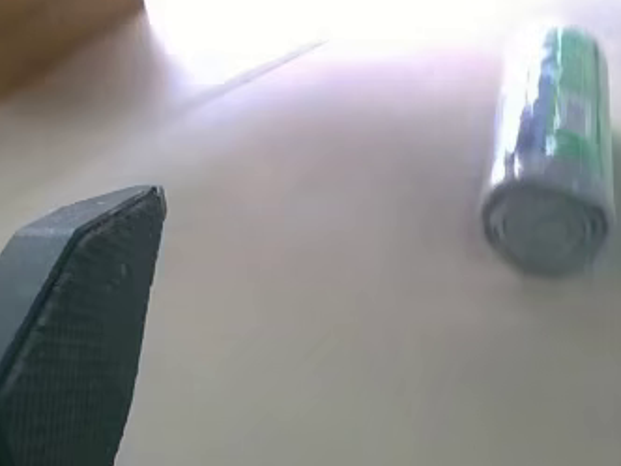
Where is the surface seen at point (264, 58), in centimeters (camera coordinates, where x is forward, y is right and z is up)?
(44.6, -2.7, 10.6)

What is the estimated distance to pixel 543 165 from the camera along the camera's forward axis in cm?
28.4

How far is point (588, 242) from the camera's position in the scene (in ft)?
0.948

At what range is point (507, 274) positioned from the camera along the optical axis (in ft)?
1.007

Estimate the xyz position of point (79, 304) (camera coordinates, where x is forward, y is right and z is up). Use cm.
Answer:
(7.3, -2.2, -0.7)

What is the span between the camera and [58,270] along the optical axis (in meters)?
0.072

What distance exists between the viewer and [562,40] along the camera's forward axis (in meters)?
0.349

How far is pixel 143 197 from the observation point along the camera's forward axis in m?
0.096

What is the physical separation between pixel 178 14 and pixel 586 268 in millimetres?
322

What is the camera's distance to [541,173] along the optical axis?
0.284 meters

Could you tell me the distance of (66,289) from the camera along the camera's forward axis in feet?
0.232

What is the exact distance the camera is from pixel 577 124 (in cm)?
30.2

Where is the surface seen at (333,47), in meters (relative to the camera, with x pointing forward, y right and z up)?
(0.458, 0.015, 0.117)
